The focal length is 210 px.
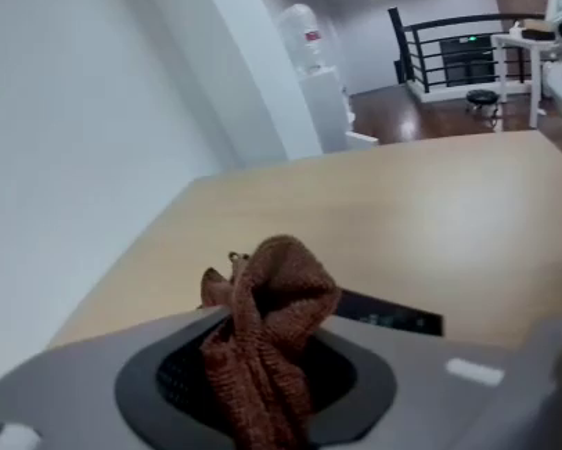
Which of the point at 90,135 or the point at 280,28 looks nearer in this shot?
the point at 90,135

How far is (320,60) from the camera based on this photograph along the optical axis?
112.8 cm

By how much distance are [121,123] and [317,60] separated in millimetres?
1242

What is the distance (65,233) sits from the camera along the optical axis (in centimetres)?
34.6

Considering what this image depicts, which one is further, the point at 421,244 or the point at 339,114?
the point at 339,114

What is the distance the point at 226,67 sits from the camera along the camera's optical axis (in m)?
0.654

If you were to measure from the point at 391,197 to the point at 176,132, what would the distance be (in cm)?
69.1

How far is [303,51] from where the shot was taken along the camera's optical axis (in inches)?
42.58

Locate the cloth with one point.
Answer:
(266,339)

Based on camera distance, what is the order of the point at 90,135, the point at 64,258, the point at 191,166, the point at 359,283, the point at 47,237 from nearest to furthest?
the point at 359,283 < the point at 47,237 < the point at 64,258 < the point at 90,135 < the point at 191,166

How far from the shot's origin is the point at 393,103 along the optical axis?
2.499 m

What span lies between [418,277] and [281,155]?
788 mm

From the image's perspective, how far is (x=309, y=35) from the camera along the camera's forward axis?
39.58 inches

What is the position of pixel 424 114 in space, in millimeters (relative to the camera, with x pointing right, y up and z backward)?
(1642, 1173, -1984)

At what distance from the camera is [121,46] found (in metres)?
0.402

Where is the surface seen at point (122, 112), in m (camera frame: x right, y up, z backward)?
(-0.459, 0.331, -0.454)

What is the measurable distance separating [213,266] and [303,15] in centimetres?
147.9

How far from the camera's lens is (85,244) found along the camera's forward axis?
0.389 metres
